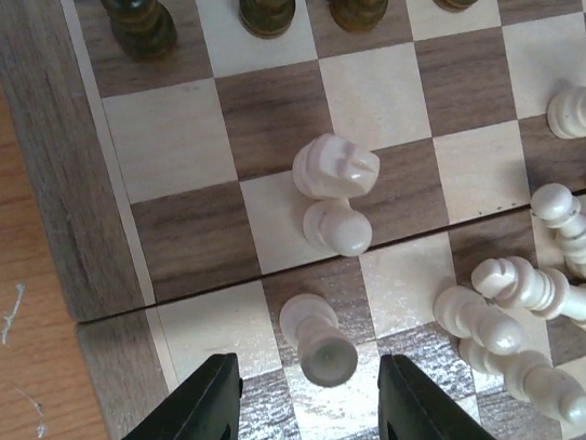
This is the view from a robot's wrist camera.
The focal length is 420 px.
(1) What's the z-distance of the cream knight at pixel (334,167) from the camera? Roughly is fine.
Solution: 90 millimeters
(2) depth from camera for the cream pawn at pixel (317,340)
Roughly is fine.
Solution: 98 millimeters
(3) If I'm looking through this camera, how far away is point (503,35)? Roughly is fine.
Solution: 132 millimeters
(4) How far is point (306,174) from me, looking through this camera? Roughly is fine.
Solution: 102 millimeters
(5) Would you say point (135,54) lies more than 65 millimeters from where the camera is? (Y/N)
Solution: Y
